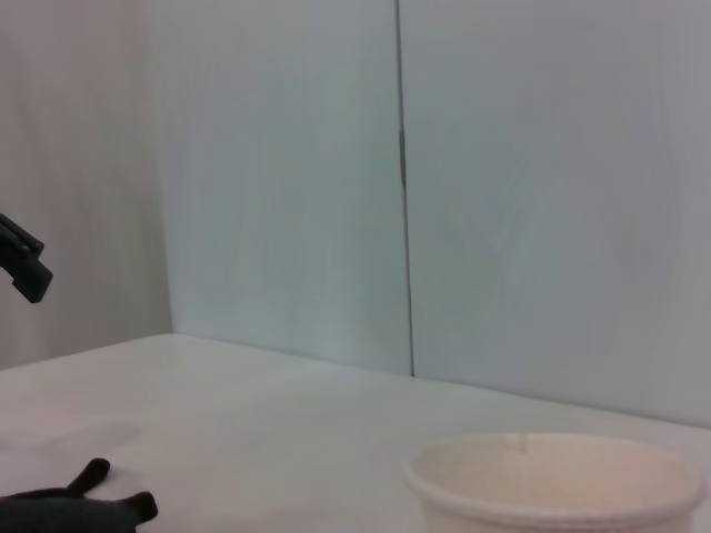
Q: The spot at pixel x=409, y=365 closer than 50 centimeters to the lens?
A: no
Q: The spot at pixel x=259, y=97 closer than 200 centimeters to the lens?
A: yes
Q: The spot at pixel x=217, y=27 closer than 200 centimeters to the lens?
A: yes
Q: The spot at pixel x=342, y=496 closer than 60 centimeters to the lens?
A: yes
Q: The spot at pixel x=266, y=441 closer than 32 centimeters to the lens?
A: no
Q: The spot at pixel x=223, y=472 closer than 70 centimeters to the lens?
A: yes
